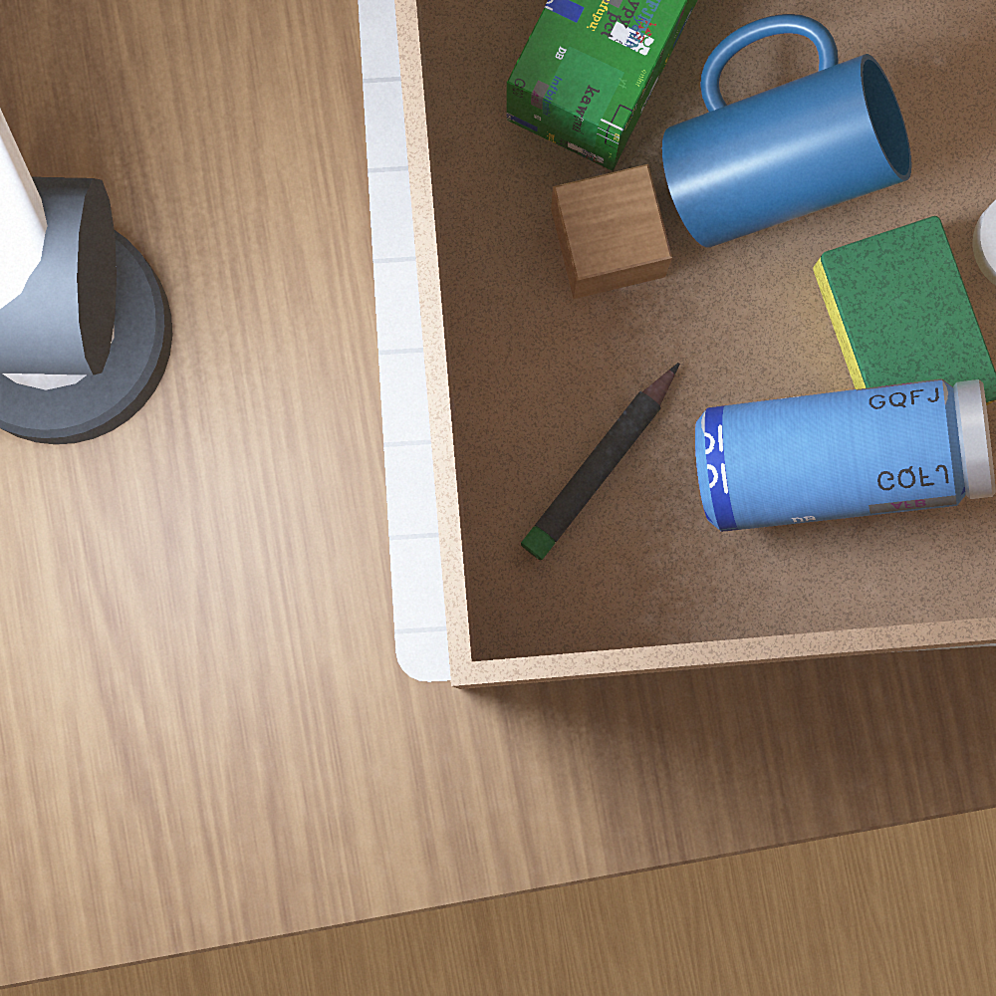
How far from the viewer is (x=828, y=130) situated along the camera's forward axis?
104.8 cm

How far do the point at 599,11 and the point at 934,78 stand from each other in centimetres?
20.4

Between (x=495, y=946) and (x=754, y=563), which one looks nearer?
(x=754, y=563)

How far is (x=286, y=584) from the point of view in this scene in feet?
3.714

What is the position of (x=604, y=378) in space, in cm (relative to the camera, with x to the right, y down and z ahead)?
(5.8, -6.5, 113.9)

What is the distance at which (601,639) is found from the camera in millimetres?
1125

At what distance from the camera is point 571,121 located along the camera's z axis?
1095 mm

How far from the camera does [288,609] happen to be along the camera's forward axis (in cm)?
113.1

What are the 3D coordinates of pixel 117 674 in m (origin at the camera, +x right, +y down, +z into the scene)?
(-0.207, 0.096, 1.128)

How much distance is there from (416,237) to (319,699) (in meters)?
0.282

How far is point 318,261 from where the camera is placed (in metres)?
1.150

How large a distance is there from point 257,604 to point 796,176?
1.205 ft

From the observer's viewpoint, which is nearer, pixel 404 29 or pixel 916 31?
pixel 404 29

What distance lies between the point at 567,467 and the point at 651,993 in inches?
31.75

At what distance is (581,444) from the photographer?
1136 millimetres

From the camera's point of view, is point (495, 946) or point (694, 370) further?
point (495, 946)

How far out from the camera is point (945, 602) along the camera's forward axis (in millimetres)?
1126
